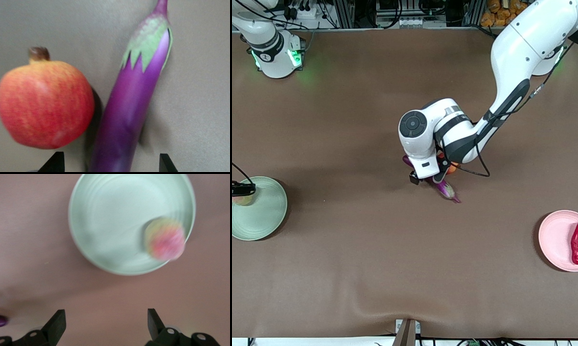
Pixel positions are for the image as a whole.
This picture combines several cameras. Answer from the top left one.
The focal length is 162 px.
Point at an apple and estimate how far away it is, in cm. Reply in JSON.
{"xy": [44, 104], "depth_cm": 10.8}
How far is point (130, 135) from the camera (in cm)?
13.7
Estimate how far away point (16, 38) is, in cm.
17.7
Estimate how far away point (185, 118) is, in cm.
16.1
